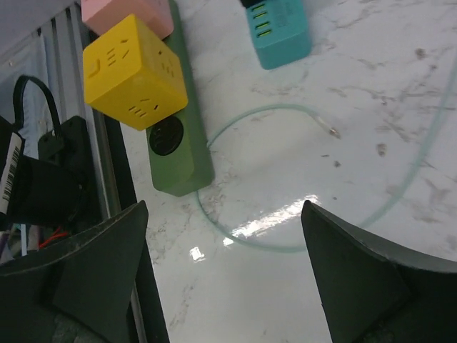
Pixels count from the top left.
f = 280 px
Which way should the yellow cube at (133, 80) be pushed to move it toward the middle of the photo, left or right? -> Right
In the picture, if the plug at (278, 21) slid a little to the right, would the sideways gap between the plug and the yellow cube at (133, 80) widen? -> Yes
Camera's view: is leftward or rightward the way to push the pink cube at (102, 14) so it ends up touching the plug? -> Rightward
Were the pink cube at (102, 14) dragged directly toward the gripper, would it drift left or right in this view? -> Right
